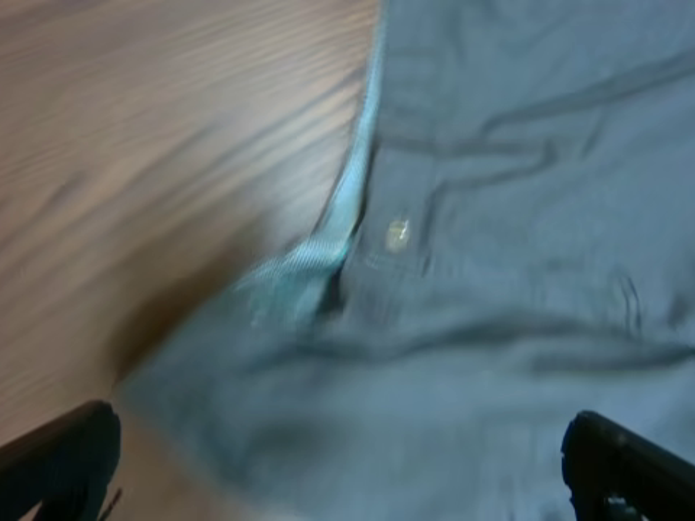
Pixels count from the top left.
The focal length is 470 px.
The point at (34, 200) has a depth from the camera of 26.5 centimeters.
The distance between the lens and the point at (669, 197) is 34.6 centimeters.
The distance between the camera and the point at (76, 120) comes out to 26.6 centimeters.
